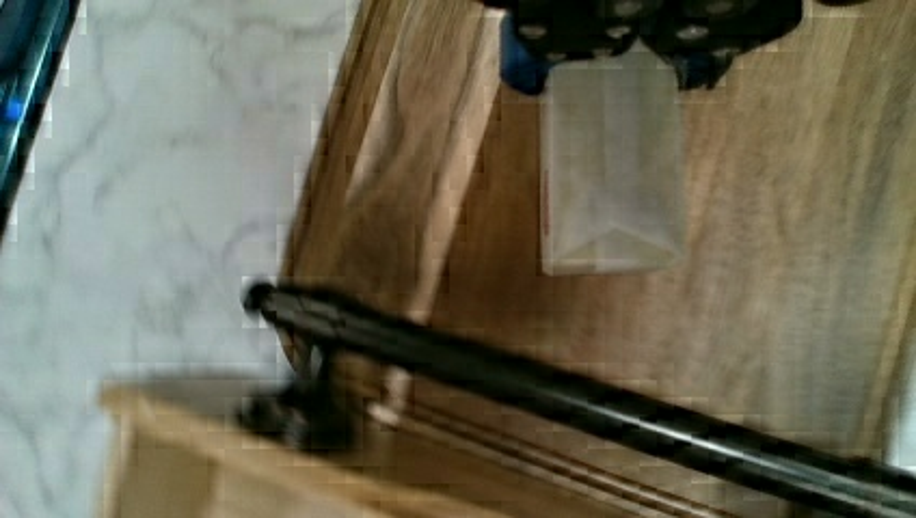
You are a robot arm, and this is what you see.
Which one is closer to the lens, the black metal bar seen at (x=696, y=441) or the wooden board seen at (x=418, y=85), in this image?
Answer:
The black metal bar.
